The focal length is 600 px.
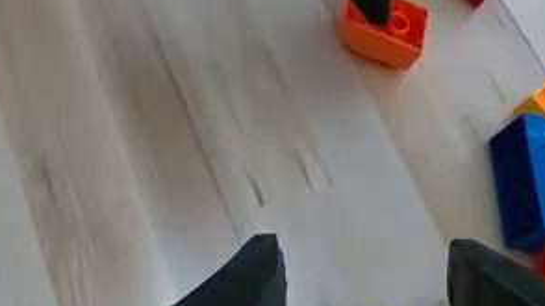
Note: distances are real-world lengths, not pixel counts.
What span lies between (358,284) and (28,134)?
0.520ft

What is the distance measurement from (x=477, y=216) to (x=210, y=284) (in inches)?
9.84

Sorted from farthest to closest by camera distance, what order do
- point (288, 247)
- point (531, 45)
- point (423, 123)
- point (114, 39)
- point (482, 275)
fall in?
1. point (531, 45)
2. point (423, 123)
3. point (114, 39)
4. point (288, 247)
5. point (482, 275)

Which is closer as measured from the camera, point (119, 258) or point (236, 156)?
point (119, 258)

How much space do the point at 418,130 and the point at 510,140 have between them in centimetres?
4.9

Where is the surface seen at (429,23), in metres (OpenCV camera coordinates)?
(0.096, -0.079, 0.362)

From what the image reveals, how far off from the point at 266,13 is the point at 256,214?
0.116 metres

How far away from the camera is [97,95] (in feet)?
0.920

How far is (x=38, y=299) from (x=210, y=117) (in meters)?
0.109

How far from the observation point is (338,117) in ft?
1.022

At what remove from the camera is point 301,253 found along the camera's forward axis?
0.273 metres

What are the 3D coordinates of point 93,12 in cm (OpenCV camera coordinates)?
(-8.6, -6.8, 30.0)

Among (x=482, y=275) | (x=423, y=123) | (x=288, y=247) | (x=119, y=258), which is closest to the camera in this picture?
(x=482, y=275)

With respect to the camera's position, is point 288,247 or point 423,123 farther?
point 423,123

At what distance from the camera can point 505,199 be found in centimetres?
31.0

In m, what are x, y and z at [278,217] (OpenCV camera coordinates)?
(0.004, 0.030, 0.278)

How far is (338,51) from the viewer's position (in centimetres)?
33.1

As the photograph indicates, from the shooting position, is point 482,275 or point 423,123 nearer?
point 482,275

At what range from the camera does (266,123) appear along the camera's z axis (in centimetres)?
29.8

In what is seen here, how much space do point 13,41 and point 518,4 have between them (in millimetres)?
306

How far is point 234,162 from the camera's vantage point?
28.4cm

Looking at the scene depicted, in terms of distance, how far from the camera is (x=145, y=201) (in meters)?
0.264

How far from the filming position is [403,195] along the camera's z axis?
0.301 m
